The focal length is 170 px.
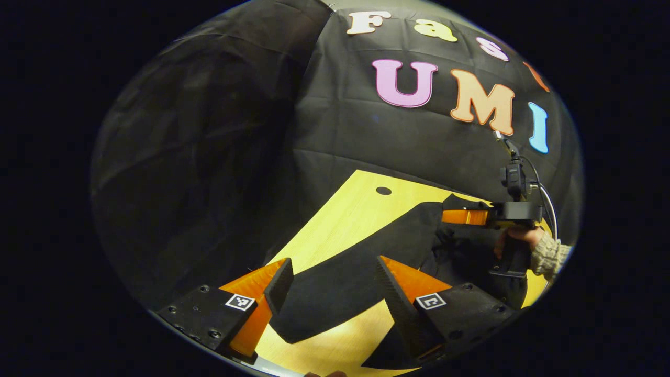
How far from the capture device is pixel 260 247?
0.697 m

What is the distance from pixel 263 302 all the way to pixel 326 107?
0.884 m

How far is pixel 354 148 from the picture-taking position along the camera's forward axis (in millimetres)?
801

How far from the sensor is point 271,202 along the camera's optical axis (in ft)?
2.505

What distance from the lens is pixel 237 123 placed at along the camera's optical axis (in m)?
0.419

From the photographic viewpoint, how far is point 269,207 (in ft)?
2.471

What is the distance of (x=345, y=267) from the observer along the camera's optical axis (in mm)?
250

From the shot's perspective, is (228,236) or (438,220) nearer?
(438,220)

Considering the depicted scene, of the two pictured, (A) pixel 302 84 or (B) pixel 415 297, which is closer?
(B) pixel 415 297

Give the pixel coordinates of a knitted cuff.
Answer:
(549, 254)

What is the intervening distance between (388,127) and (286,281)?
0.772 m

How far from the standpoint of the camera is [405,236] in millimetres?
315

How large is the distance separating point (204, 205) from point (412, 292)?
0.511 metres

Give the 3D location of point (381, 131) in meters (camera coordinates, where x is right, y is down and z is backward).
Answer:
(0.221, -0.314, -0.715)

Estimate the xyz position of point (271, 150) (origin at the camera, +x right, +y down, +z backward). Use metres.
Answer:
(-0.274, -0.199, -0.665)

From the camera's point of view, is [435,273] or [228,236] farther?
[228,236]

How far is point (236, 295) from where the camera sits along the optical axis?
0.063 metres

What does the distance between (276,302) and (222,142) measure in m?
0.483
